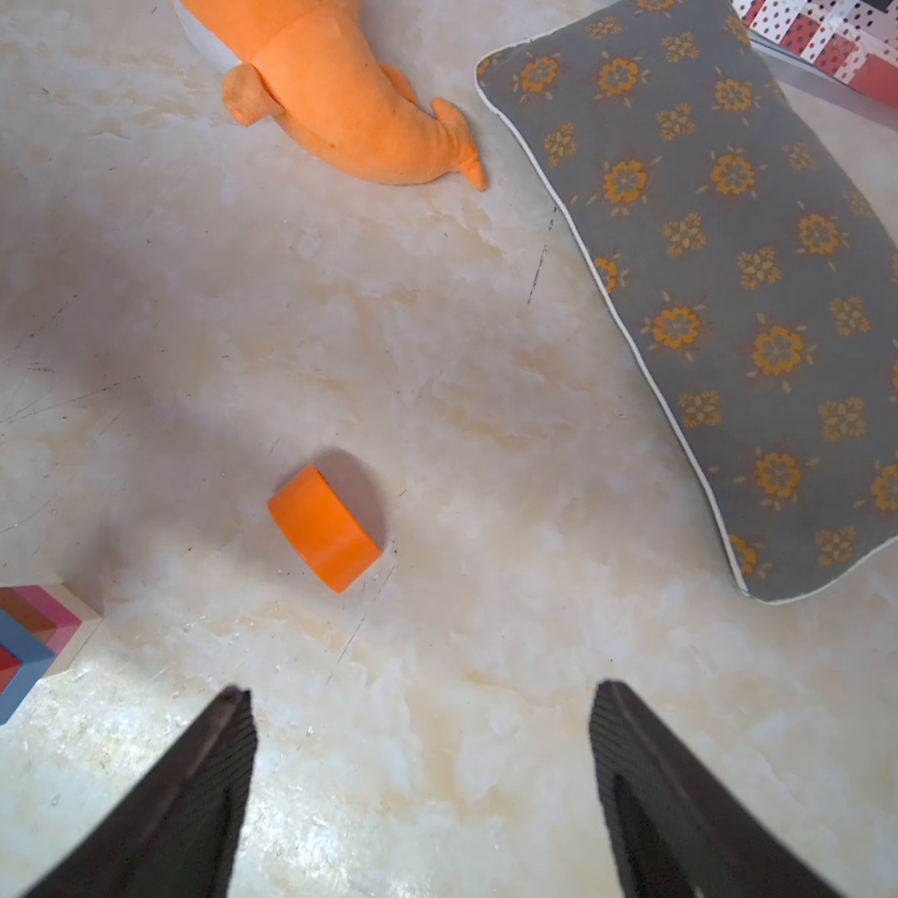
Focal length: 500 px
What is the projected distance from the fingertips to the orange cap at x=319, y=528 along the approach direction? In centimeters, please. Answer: 14.9 centimeters
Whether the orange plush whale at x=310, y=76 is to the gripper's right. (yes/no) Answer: no
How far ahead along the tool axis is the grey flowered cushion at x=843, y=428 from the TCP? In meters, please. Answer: 0.177 meters
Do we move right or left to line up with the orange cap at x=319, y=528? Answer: left
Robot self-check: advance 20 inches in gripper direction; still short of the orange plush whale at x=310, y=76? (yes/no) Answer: no
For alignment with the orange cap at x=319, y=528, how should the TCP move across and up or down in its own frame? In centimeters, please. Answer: 5.2 centimeters left; 6.4 centimeters down
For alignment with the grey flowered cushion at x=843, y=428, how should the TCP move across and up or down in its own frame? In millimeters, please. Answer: 220 millimeters right; 24 millimeters down
